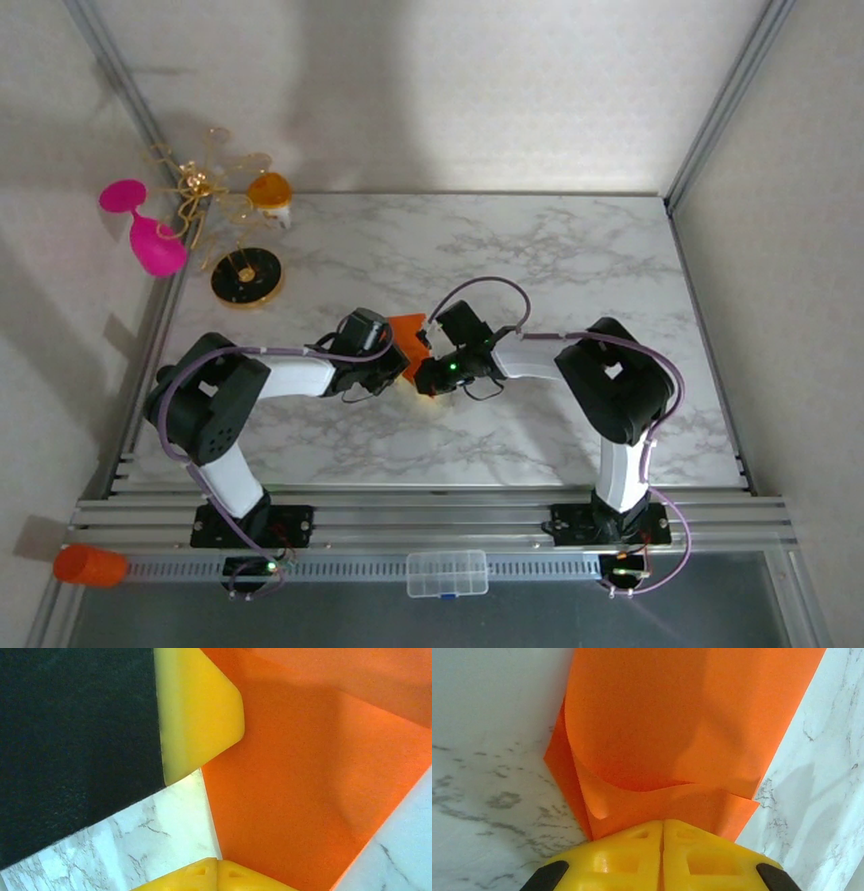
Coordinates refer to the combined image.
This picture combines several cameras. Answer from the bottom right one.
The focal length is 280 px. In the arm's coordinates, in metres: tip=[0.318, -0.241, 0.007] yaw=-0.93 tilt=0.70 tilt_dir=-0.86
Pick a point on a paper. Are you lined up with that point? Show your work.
Paper: at (702, 684)
Spot straight below the gripper: (661, 834)
Gap right in the image ≈ 0.013 m
Gap up in the image ≈ 0.050 m
Image right, in the arm's axes = (cos(yaw), sin(yaw)) = (cos(-0.93), sin(-0.93)) = (0.598, -0.802)
Image up, in the arm's axes = (-sin(yaw), cos(yaw)) = (0.802, 0.598)
Move = gap right × image right + gap up × image up = 0.013 × (0.598, -0.802) + 0.050 × (0.802, 0.598) = (0.048, 0.019) m
New position = tip + move = (0.318, -0.241) + (0.048, 0.019) = (0.366, -0.222) m
Distance to move = √(0.048² + 0.019²) = 0.052 m
Lined up (within 0.02 m)? 0.052 ≥ 0.02, so no
